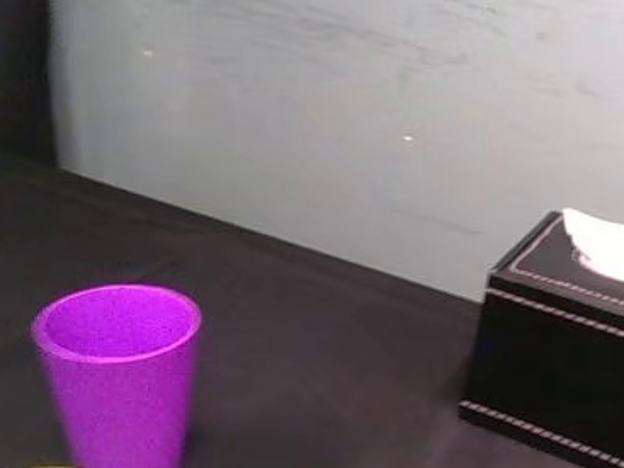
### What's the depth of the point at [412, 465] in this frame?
33.6 centimetres

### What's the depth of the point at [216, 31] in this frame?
90.2 centimetres

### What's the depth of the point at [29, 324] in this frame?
44.3 centimetres

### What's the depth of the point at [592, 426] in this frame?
32.8 centimetres

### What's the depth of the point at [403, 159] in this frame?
79.8 centimetres

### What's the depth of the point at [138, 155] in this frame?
104.9 centimetres

